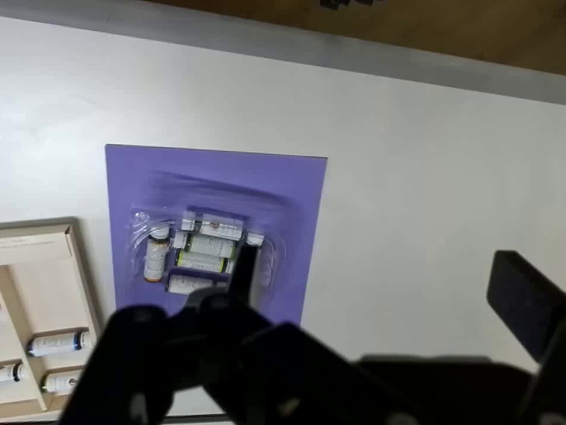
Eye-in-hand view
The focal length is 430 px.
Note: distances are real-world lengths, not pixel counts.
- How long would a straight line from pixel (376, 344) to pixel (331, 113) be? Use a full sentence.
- The direct distance between pixel (376, 344) and pixel (331, 113) works out to 39.5cm.
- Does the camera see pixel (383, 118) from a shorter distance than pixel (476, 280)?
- yep
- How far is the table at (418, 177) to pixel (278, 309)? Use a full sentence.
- The segment joining the table at (418, 177) and pixel (278, 309) has a length of 27.1cm.
